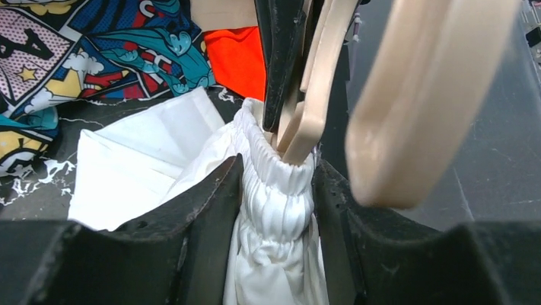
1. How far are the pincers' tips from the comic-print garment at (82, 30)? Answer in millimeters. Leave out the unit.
364
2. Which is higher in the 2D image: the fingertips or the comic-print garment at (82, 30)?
the comic-print garment at (82, 30)
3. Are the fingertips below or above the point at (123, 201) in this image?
above
